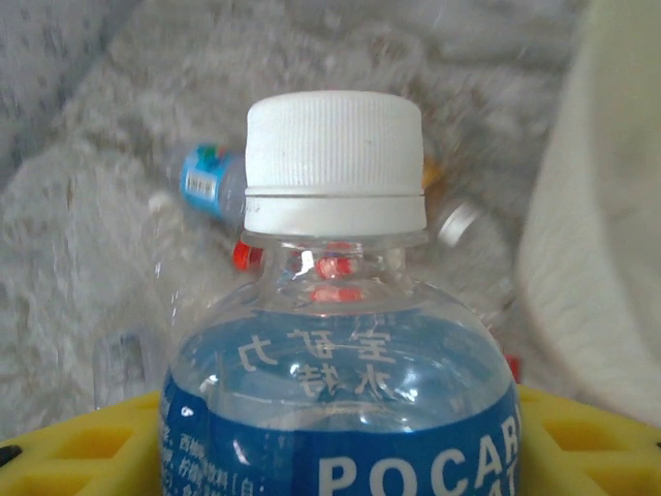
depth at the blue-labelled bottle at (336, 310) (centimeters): 7.4
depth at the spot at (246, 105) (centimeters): 49.4
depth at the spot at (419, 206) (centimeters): 8.0
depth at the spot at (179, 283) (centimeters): 42.8
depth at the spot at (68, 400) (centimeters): 41.2
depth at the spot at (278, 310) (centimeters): 7.5
